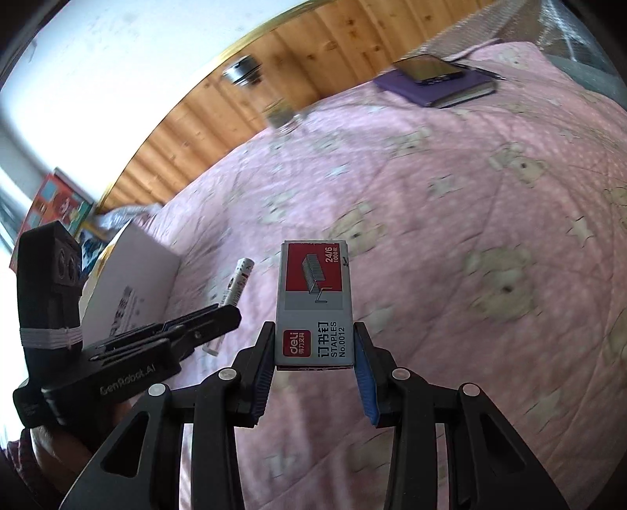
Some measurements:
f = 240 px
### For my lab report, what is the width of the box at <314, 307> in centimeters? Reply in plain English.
From the image, the width of the box at <314, 307> is estimated at 4 centimeters.

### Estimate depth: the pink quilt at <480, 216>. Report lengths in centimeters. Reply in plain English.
Judging by eye, the pink quilt is 15 centimeters from the camera.

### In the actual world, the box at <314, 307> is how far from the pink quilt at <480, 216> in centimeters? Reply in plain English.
The distance separating the box at <314, 307> and the pink quilt at <480, 216> is roughly 14 centimeters.

